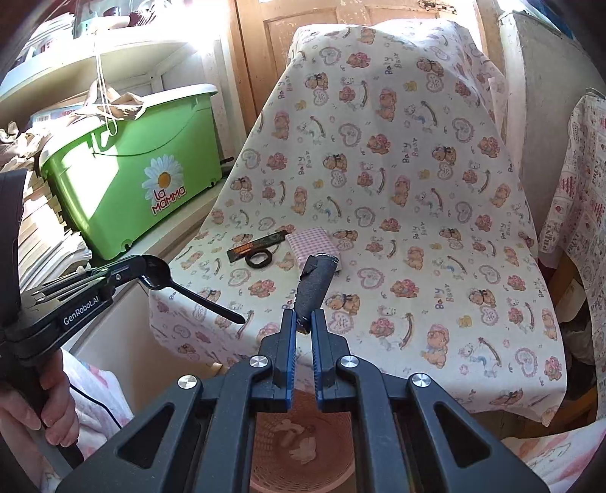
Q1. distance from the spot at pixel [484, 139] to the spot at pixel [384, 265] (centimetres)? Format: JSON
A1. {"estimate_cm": 23.2}

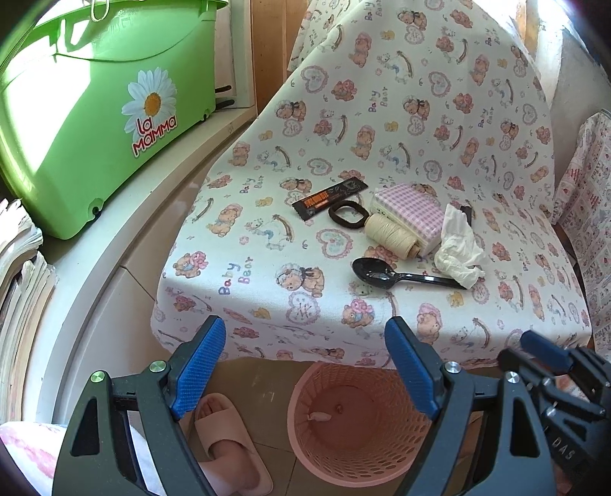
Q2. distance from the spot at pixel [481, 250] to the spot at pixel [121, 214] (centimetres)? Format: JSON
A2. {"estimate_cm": 37.7}

